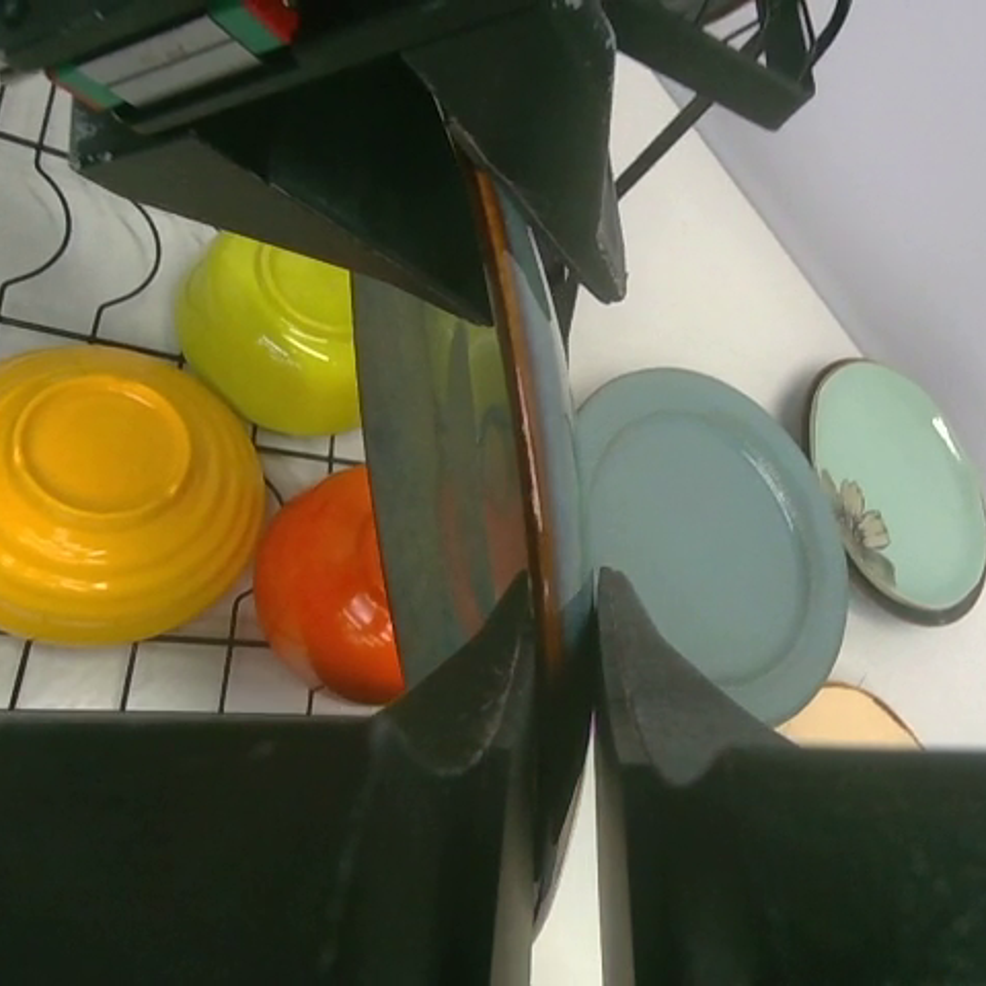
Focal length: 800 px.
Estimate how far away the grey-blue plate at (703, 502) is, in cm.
49.7
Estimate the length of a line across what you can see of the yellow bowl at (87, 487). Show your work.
Actual size ≈ 11.3 cm
Opposite edges: (88, 348), (88, 641)
Apparent size = 641 - 348 = 293 px
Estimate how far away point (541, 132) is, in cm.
10.5
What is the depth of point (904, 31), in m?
0.57
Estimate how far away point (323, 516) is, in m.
0.34
